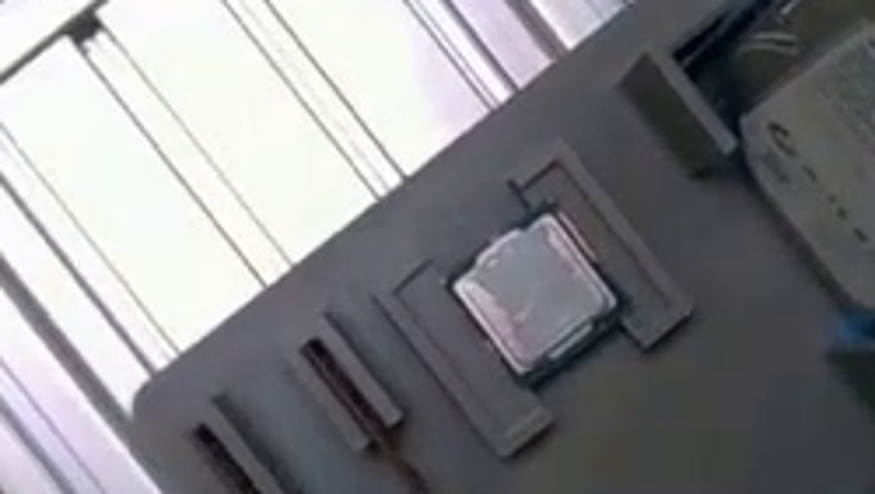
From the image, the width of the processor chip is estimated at 1.3 inches.
